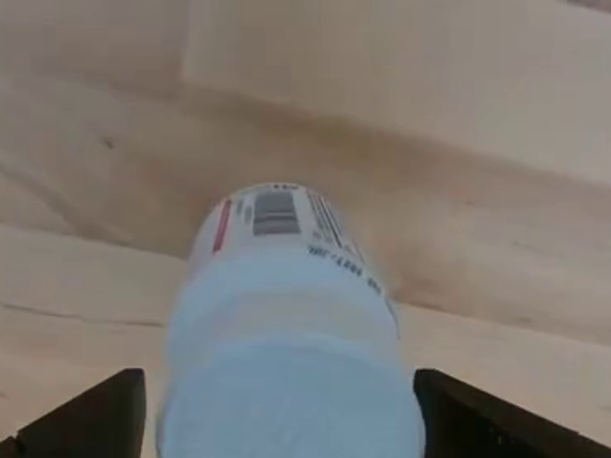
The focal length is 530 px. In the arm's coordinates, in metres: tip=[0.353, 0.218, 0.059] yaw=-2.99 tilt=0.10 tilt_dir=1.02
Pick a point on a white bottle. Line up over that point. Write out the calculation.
White bottle: at (292, 440)
Going straight down, the gripper lands at: (284, 388)
Gap right in the image ~ 0.000 m
Gap up in the image ~ 0.006 m, after correcting for the viewing angle (in raw pixels, the point is below the landing spot)
Image right, in the arm's axes = (cos(yaw), sin(yaw)) = (cos(-2.99), sin(-2.99)) = (-0.989, -0.151)
Image up, in the arm's axes = (-sin(yaw), cos(yaw)) = (0.151, -0.989)
Move = gap right * image right + gap up * image up = 0.000 * (-0.989, -0.151) + 0.006 * (0.151, -0.989) = (0.001, -0.006) m
Target = tip + move = (0.353, 0.218) + (0.001, -0.006) = (0.354, 0.212) m
Length of the move = sqrt(0.001**2 + (-0.006)**2) = 0.006 m
Already lined up (within 0.02 m)? 0.006 < 0.02, so yes
